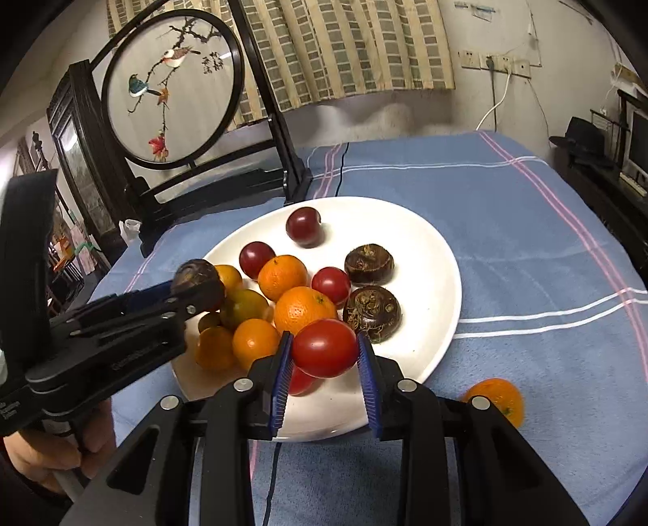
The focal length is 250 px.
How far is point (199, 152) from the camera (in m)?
0.339
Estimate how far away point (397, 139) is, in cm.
48.5
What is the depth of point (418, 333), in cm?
16.5
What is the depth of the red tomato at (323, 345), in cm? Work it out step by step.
True size ≈ 2.7 cm
Opposite edges: (315, 320), (334, 377)
Size in pixels = √((334 − 315)² + (377 − 320)²) = 60 px
Distance from the camera = focal length × true size ÷ size in pixels = 250 × 2.7 ÷ 60 = 11.2 cm
